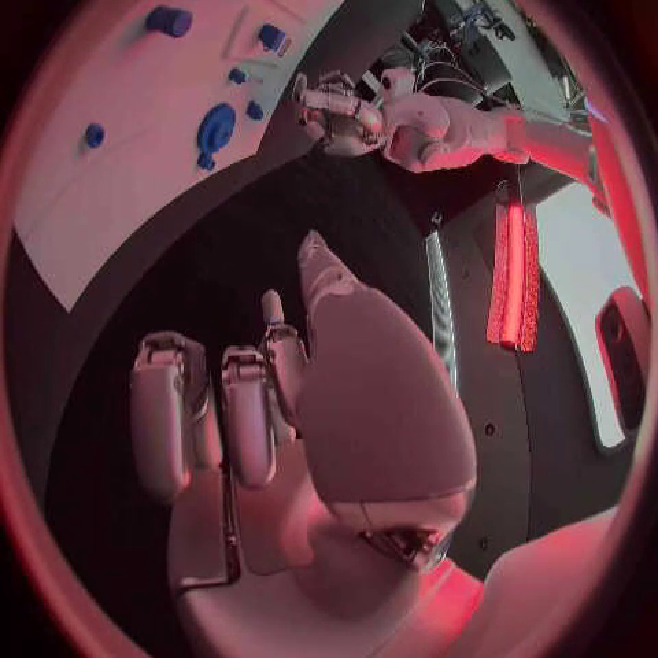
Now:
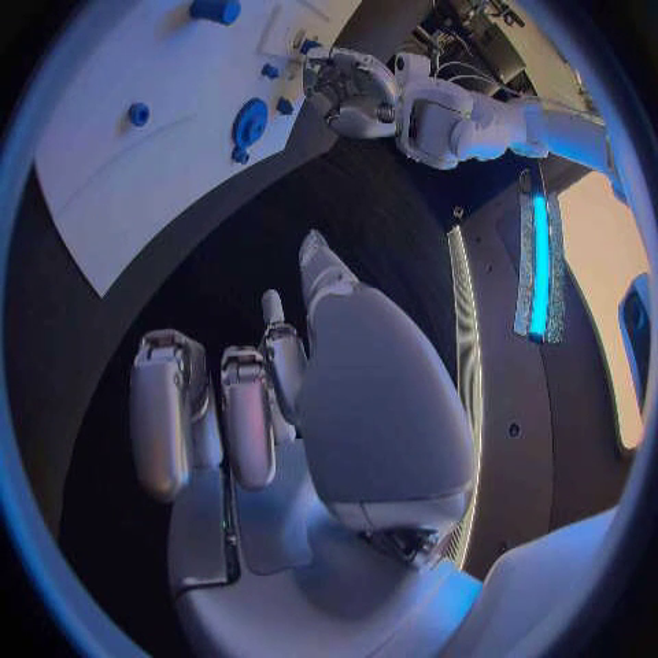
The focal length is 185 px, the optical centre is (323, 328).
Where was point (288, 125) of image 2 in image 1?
[259, 129]
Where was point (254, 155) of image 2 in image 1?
[221, 161]
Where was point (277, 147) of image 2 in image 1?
[247, 152]
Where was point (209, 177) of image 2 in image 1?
[173, 185]
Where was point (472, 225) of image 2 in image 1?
[449, 231]
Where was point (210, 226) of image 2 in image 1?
[177, 233]
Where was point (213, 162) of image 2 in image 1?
[176, 170]
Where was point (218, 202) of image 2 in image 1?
[185, 208]
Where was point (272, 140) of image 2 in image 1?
[241, 145]
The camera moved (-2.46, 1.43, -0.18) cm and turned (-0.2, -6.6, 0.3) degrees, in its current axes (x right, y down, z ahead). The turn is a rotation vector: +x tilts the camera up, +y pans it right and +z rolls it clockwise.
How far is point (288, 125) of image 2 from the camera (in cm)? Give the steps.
Same point in image 1: (259, 129)
Lens distortion: too large to triangulate
Depth ~ 27.3 cm
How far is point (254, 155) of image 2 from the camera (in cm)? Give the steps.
Same point in image 1: (221, 161)
Lens distortion: too large to triangulate
Depth ~ 25.9 cm
